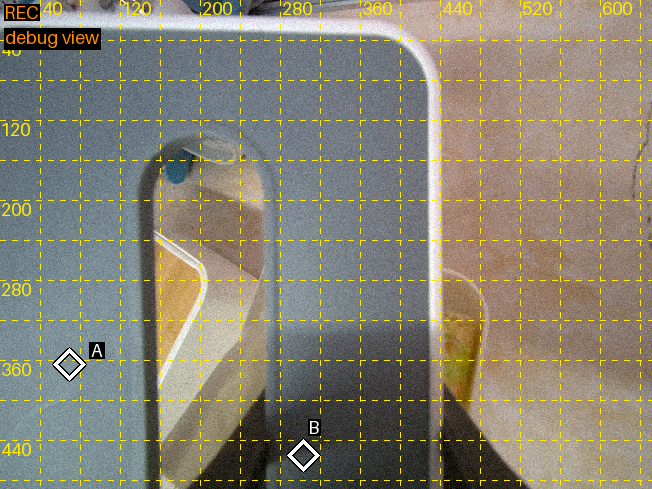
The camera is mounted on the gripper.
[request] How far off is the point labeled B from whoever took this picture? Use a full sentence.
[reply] The estimated depth of the point labeled B from the camera is 0.067 meters.
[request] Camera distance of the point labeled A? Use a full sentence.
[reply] The camera sees the point labeled A at a depth of 0.074 meters.
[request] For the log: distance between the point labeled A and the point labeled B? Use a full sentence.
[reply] Going straight from the point labeled A to the point labeled B covers 0.062 meters.
